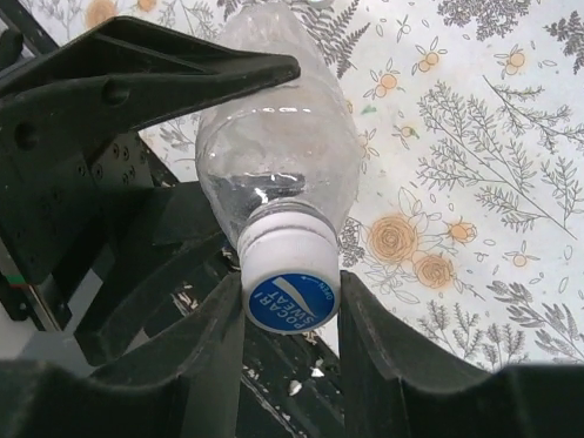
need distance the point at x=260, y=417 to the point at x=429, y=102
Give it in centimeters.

32.4 cm

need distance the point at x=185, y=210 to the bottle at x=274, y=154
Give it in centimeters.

7.1 cm

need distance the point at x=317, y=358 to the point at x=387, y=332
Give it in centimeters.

34.2 cm

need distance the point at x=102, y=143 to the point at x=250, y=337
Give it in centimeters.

29.1 cm

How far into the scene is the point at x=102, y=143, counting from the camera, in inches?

7.5 in

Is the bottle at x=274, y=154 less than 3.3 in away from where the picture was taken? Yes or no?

no

